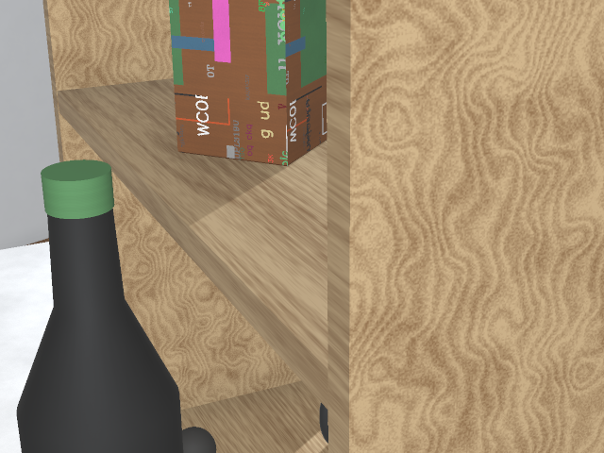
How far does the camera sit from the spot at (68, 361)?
45.0 centimeters
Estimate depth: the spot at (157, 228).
73.6 centimeters
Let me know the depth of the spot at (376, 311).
30.2 centimeters
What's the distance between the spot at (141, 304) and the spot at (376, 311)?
47.2 centimeters
